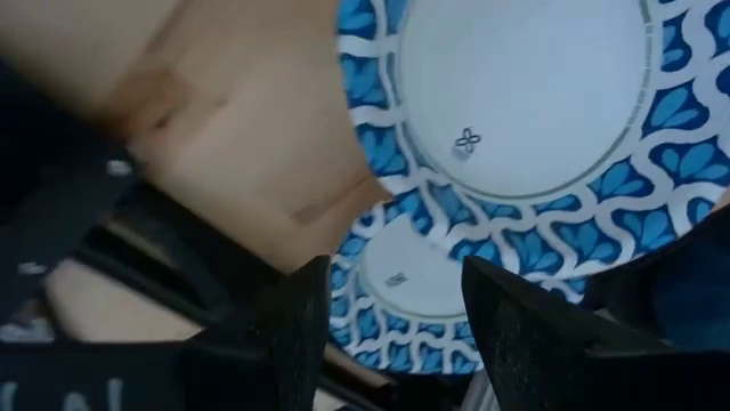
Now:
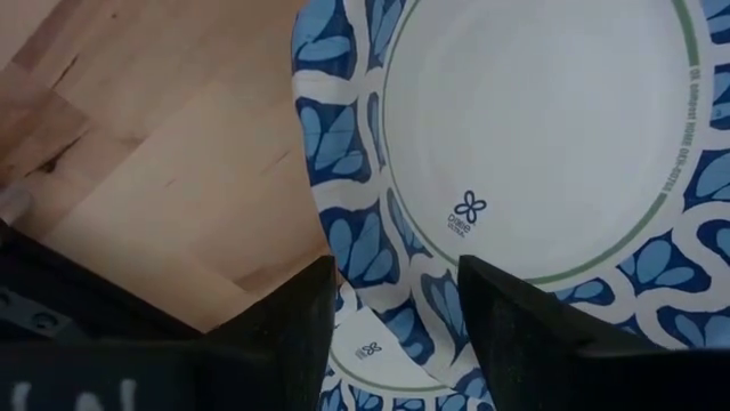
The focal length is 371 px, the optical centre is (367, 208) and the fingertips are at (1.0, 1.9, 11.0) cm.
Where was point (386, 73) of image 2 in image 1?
[400, 37]
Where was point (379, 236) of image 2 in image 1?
[394, 147]
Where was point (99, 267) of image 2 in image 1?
[193, 205]
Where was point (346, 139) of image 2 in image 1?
[372, 80]
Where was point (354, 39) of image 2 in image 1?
[375, 15]
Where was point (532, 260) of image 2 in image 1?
[521, 180]
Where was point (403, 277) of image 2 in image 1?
[413, 175]
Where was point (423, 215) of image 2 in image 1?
[431, 146]
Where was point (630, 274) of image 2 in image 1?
[596, 190]
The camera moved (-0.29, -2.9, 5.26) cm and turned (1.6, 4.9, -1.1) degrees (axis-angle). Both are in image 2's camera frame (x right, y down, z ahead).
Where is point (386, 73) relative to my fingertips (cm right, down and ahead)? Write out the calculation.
In image 1: (400, 37)
Lens distortion: small, but the point shifts too little to triangulate reliably
Depth ~ 12.0 cm
Right of the camera = (x - centre x) * depth / focal length = (386 - 367) * 12.0 / 371 = 0.6 cm
Down from the camera = (y - centre y) * depth / focal length = (73 - 208) * 12.0 / 371 = -4.4 cm
Offset = (right, down, depth) - fingertips = (0.6, -4.4, 12.0) - (1.0, 1.9, 11.0) = (-0.4, -6.3, 1.0) cm
Between the fingers? no
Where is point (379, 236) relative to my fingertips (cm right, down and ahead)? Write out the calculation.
In image 1: (394, 147)
Lens distortion: small
Corrected for the turn = (394, 147) rotated by (-1.6, -4.9, 1.1) degrees = (363, 158)
Parallax in y = 158 - 236 = -78 px
Pixels from centre = 158 - 208 = -50 px
Depth = (focal length * move down - pixels from centre * move ahead) / parallax = (371 * (-2.9) - (-50) * 5.26) / (-78) = (-1075.9 - (-263)) / (-78) = -812.9 / (-78) = 10.4 cm
Right of the camera = (x - centre x) * depth / focal length = (379 - 367) * 10.4 / 371 = 0.3 cm
Down from the camera = (y - centre y) * depth / focal length = (236 - 208) * 10.4 / 371 = 0.8 cm
Offset = (right, down, depth) - fingertips = (0.3, 0.8, 10.4) - (1.0, 1.9, 11.0) = (-0.7, -1.1, -0.6) cm
Between the fingers? maybe
